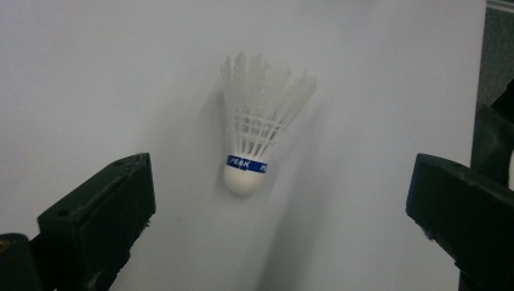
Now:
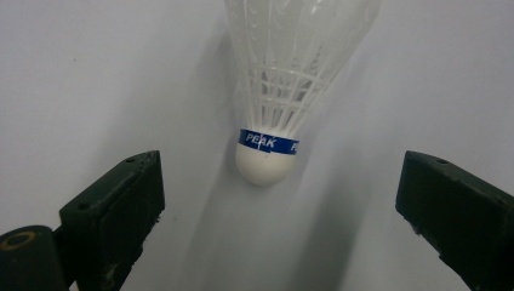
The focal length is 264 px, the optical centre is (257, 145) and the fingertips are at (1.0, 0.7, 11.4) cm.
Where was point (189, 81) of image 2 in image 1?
[194, 121]
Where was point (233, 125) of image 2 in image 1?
[224, 154]
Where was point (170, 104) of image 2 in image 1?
[178, 136]
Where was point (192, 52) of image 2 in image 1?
[197, 102]
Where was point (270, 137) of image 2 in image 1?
[246, 160]
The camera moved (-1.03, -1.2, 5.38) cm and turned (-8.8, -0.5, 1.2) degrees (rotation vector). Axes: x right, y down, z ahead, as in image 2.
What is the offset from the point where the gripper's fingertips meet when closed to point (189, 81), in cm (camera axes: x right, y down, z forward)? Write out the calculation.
Match in image 1: (194, 121)
Lens distortion: small
Without the rotation = (194, 121) rotated by (8.8, 0.5, -1.2) degrees = (194, 81)
Shift in x = 194 - 189 = 5 px, too small to triangulate
Depth by eye ~ 14.4 cm
Right of the camera = (x - centre x) * depth / focal length = (189 - 257) * 14.4 / 264 = -3.7 cm
Down from the camera = (y - centre y) * depth / focal length = (81 - 145) * 14.4 / 264 = -3.5 cm
Offset = (right, down, depth) - fingertips = (-3.7, -3.5, 14.4) - (1.0, 0.7, 11.4) = (-4.7, -4.2, 3.0) cm
If I closed now, would that point be between the fingertips? no
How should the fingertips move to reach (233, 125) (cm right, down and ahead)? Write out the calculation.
Match in image 1: (224, 154)
Lens distortion: small
Without the rotation = (224, 154) rotated by (8.8, 0.5, -1.2) degrees = (226, 114)
Shift in y = 114 - 125 = -11 px
Pixels from centre = 114 - 145 = -31 px
Depth = (focal length * move down - pixels from centre * move ahead) / shift = (264 * (-1.2) - (-31) * 5.38) / (-11) = (-316.8 - (-166.78)) / (-11) = -150.02 / (-11) = 13.6 cm
Right of the camera = (x - centre x) * depth / focal length = (233 - 257) * 13.6 / 264 = -1.2 cm
Down from the camera = (y - centre y) * depth / focal length = (125 - 145) * 13.6 / 264 = -1.0 cm
Offset = (right, down, depth) - fingertips = (-1.2, -1.0, 13.6) - (1.0, 0.7, 11.4) = (-2.2, -1.7, 2.2) cm
If I closed now, would that point be between the fingertips? no
